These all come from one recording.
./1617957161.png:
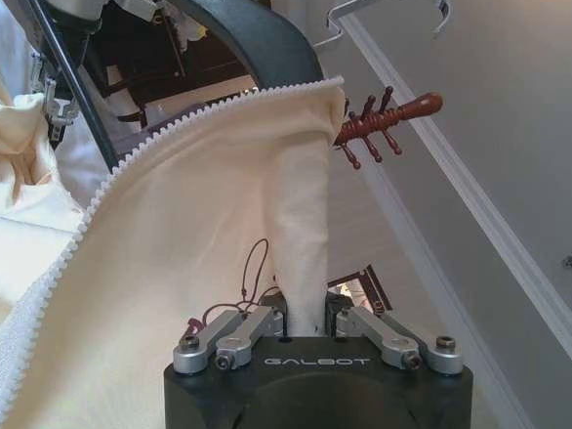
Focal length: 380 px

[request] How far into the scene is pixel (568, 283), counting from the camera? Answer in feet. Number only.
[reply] 7.6
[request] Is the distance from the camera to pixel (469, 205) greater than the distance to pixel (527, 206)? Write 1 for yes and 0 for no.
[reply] 1
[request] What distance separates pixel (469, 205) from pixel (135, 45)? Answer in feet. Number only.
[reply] 10.7
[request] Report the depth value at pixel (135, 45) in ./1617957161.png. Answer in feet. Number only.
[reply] 11.8
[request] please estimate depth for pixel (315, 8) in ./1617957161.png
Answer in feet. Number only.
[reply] 14.7
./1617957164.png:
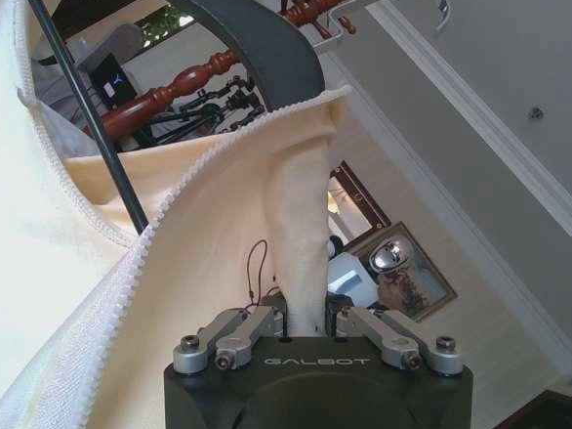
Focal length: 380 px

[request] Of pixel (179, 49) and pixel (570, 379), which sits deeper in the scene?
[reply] pixel (179, 49)
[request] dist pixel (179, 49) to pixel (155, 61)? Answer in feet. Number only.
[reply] 0.9
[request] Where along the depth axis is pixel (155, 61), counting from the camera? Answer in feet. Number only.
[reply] 13.7
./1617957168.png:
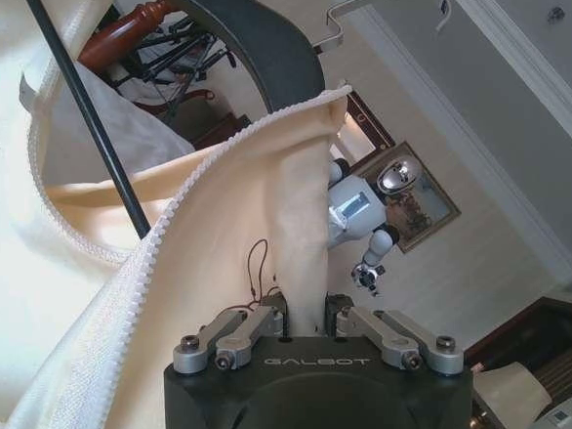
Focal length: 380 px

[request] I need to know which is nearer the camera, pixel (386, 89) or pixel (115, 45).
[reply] pixel (115, 45)
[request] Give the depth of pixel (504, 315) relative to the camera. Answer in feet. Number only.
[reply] 10.6
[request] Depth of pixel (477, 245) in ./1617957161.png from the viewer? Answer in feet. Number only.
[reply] 9.5
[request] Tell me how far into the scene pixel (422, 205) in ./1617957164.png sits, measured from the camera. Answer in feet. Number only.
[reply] 11.6
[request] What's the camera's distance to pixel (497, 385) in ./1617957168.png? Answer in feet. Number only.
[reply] 6.4
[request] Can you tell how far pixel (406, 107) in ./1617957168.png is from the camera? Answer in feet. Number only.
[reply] 11.3
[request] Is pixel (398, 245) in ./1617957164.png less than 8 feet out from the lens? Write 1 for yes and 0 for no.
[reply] 1
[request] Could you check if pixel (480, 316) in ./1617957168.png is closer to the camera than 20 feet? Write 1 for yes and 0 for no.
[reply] 1
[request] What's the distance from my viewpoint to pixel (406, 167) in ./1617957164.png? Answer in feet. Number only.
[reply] 12.0
